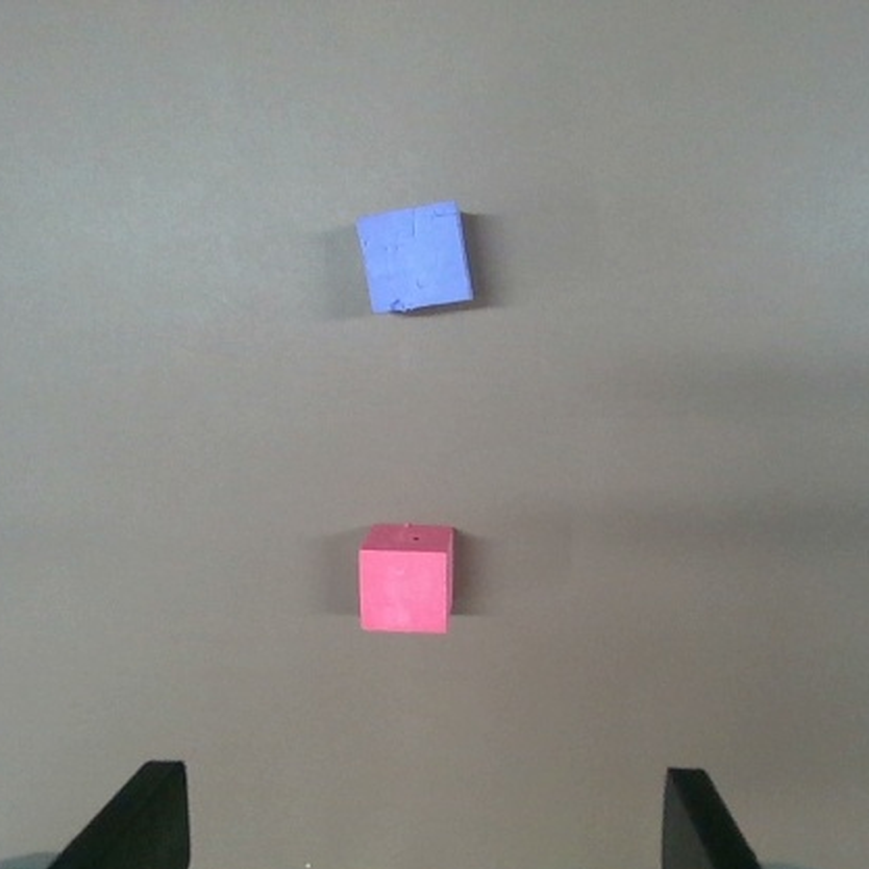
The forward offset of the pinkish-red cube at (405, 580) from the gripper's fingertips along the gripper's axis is 386 mm.
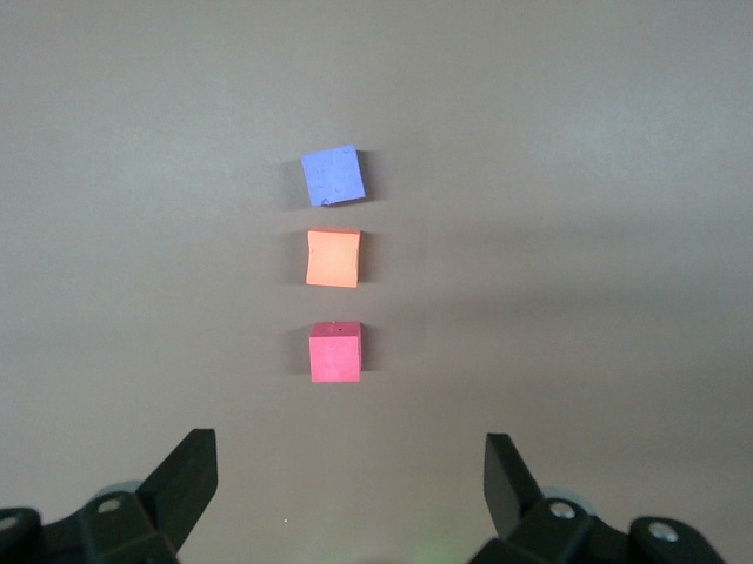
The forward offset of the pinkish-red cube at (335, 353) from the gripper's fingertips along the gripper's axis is 390 mm.
